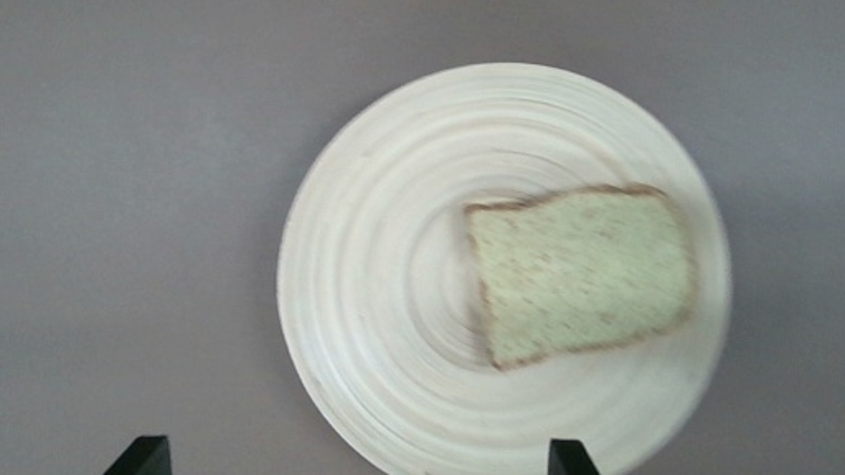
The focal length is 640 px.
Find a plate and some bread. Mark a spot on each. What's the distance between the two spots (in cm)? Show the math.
Plate: at (378, 286), depth: about 46.0 cm
Bread: at (586, 269), depth: about 43.0 cm
Difference across the image: about 14.1 cm
Depth difference = 46.0 - 43.0 = 3.0 cm
Distance = sqrt(difference across the image^2 + depth difference^2) = sqrt(14.1^2 + 3.0^2) = 14.4 cm
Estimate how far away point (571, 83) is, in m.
0.416
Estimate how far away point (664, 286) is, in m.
0.420
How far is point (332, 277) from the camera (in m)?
0.452
